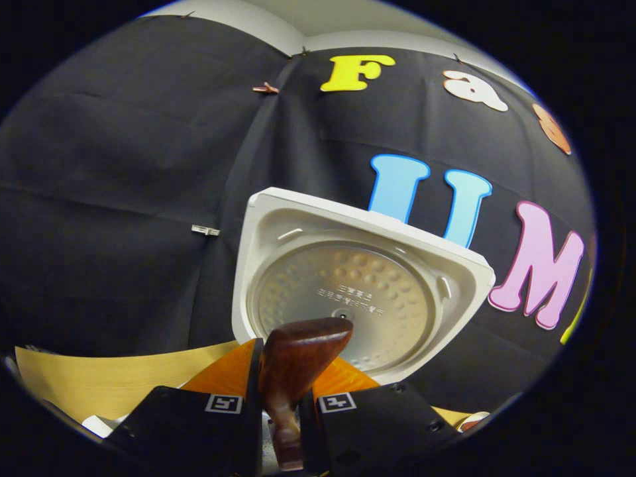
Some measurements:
Input: Can you tell me whether the spot at pixel (373, 258) or the spot at pixel (110, 218) is closer to the camera? Answer in JSON.
Output: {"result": "spot at pixel (373, 258)"}
Input: Where along the depth axis is the spot at pixel (252, 161), counting from the camera, in metres? Answer in JSON.
Output: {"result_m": 0.614}
Input: Along the viewing direction, how far away is the spot at pixel (166, 225), in metres? Answer in JSON.
Output: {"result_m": 0.636}
Input: Tell me the distance from the camera to the spot at pixel (394, 164). (in metres) Answer in JSON.
Output: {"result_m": 0.514}
